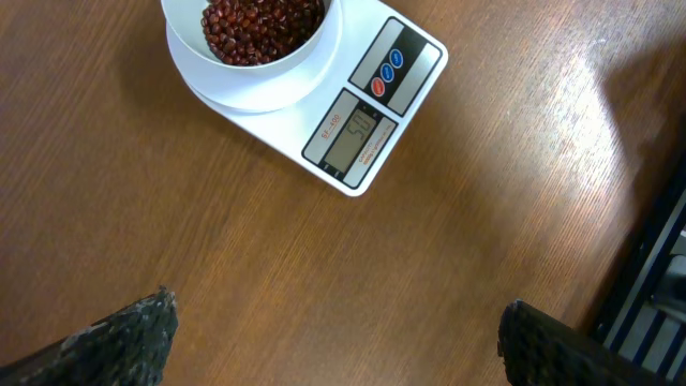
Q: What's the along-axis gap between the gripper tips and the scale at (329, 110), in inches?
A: About 8.7 in
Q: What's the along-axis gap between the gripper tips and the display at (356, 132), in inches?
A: About 8.4 in
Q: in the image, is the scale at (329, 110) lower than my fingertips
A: No
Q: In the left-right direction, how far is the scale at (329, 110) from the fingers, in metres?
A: Left 0.011 m
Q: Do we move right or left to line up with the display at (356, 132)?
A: Right
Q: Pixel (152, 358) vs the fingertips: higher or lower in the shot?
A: Lower
